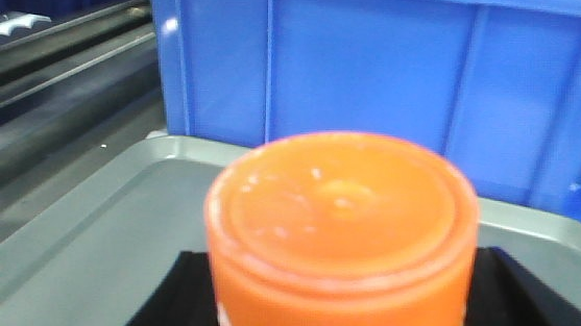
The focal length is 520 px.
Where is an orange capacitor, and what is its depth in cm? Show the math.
Location: (343, 244)
Edges: (211, 271), (473, 271)
Span in pixels = 473 - 211 = 262 px
True span: about 4.1 cm
Depth = focal length * true span / span in pixels = 520 * 4.1 / 262 = 8.1 cm
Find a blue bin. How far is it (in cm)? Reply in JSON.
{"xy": [396, 47], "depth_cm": 34.7}
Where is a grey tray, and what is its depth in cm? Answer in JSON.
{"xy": [95, 224], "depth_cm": 33.3}
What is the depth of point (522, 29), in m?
0.323
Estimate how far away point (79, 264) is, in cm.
30.1
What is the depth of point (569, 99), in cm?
34.0
